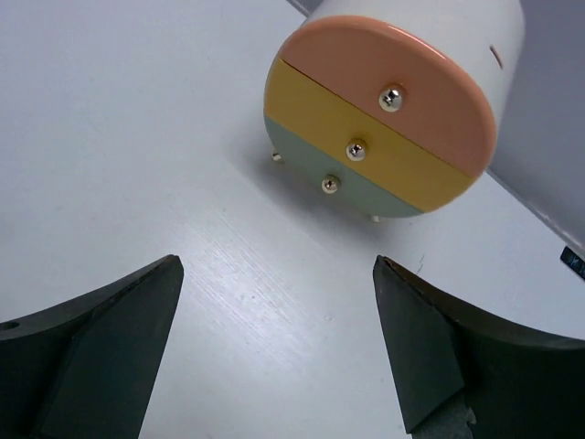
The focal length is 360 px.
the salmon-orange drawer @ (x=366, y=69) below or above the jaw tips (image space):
above
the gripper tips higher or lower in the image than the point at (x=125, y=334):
higher
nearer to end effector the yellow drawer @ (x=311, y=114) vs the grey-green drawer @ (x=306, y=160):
yellow drawer
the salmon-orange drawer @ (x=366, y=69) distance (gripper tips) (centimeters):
22.2
